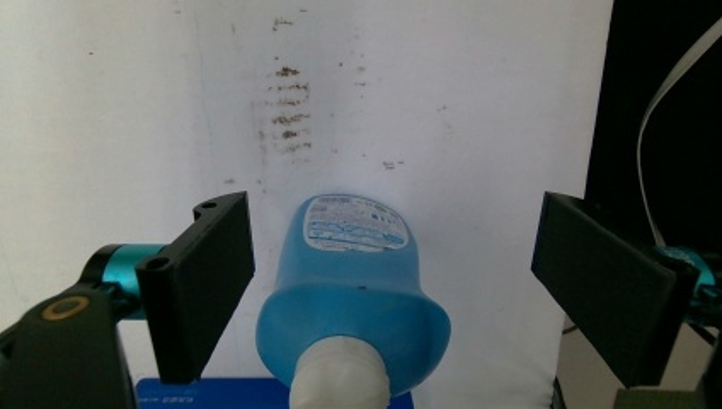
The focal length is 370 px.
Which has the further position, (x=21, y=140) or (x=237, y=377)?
(x=237, y=377)

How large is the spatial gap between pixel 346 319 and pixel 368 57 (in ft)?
0.664

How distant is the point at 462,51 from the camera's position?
27.3 cm

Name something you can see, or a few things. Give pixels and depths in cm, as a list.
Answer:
- bottle (356,288): 14.8 cm

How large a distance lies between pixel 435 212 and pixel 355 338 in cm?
18.8

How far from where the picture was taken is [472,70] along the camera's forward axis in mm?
277

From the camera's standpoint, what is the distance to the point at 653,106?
0.291 metres

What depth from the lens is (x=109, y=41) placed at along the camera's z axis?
0.863 ft

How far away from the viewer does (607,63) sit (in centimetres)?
28.1

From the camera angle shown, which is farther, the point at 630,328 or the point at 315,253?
the point at 315,253

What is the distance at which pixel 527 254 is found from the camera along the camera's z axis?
1.044 feet

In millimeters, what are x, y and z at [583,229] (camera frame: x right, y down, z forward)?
(53, 6, 87)

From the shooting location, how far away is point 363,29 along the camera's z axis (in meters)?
0.267

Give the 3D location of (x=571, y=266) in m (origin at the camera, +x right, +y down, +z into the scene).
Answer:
(0.052, 0.015, 0.091)

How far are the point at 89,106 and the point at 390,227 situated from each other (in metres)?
0.241

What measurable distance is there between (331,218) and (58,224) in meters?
0.234

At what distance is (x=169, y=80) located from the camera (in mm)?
271

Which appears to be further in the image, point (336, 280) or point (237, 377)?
point (237, 377)
